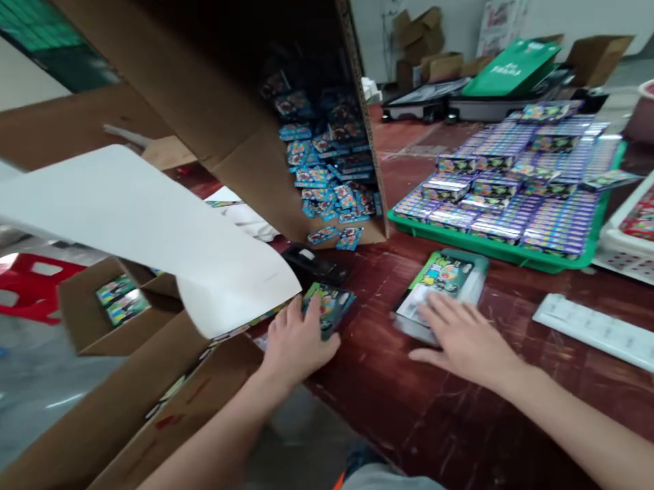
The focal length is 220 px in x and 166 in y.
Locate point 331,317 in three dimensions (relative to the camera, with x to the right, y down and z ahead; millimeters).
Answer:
(11, 170, 396)

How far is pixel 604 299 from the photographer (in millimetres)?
292

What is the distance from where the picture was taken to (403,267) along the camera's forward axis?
46.3cm

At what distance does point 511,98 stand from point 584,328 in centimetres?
115.9

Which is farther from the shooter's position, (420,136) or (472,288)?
(420,136)

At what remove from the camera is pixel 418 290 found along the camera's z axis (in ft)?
1.298

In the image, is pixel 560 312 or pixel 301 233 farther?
pixel 301 233

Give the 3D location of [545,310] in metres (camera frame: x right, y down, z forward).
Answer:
(0.337, 0.136, 0.286)

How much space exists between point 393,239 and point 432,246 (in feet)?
0.316

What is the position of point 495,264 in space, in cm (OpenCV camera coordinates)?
(33.6, 5.4, 38.9)

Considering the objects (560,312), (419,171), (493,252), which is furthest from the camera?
(419,171)

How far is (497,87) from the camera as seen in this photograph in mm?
767

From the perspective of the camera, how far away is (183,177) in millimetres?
1319

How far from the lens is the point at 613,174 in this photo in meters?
0.322

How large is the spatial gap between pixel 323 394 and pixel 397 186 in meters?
0.687

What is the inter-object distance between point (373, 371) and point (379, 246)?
32.5 centimetres

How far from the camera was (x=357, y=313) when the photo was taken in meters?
0.426

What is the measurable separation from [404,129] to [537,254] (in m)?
1.047

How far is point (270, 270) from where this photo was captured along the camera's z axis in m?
0.564

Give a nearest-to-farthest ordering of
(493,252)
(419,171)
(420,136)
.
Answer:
(493,252)
(419,171)
(420,136)

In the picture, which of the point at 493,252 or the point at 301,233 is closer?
the point at 493,252

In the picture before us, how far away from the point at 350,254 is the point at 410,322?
24.6 centimetres

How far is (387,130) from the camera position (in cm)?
107.9
